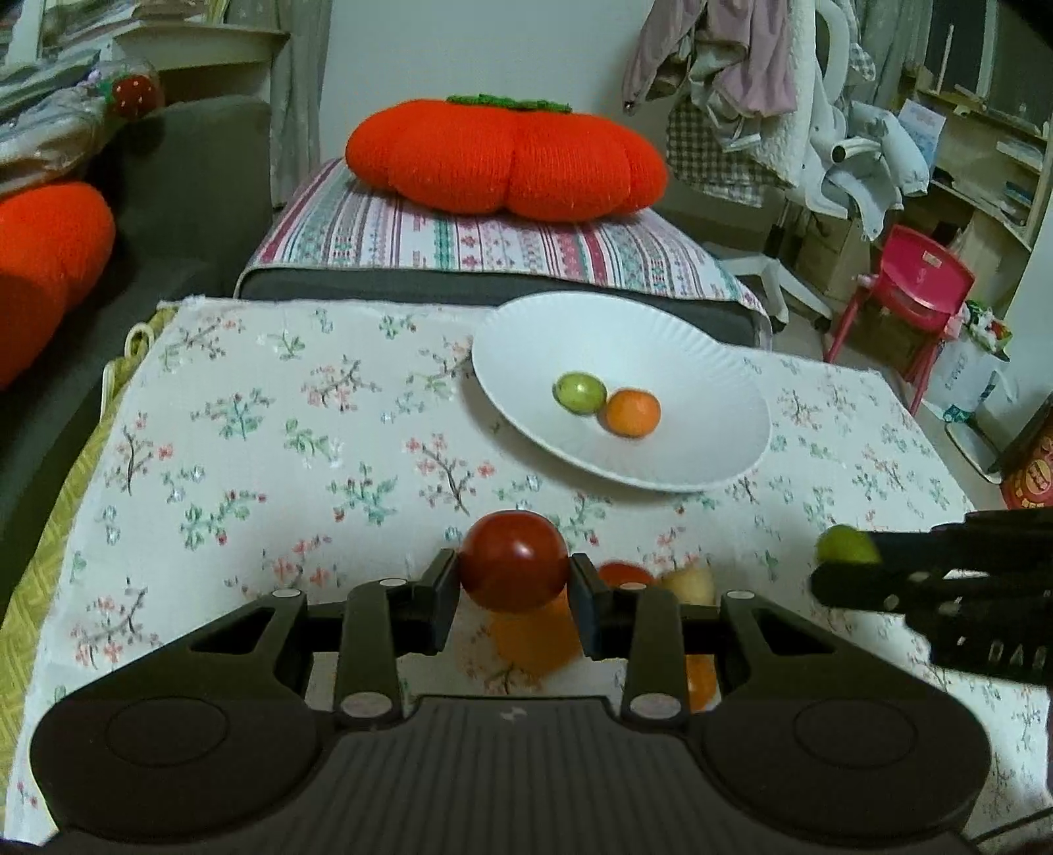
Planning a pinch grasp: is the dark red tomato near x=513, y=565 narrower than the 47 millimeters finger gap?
Yep.
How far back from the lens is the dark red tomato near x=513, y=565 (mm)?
Approximately 141 millimeters.
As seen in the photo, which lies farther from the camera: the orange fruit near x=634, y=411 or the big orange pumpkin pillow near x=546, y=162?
The big orange pumpkin pillow.
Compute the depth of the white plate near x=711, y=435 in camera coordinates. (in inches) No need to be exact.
Approximately 13 inches.
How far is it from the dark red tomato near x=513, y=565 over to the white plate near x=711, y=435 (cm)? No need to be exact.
Approximately 23 centimeters.
